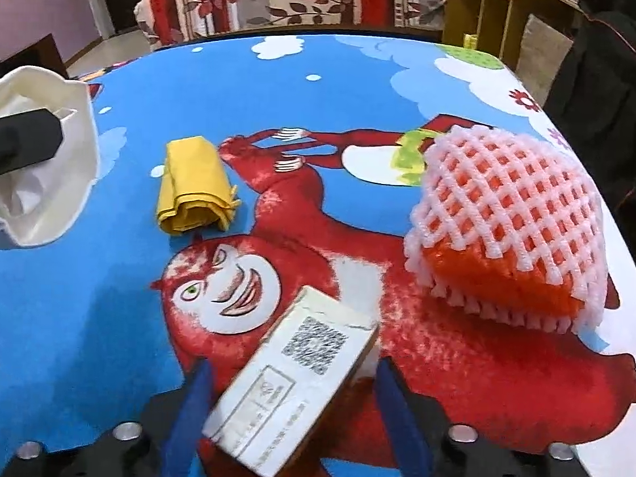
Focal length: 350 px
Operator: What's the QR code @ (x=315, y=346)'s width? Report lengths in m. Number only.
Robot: 0.016
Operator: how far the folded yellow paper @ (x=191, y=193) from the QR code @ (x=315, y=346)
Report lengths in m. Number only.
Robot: 0.091
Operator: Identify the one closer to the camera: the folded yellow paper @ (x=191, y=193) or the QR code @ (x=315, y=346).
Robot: QR code
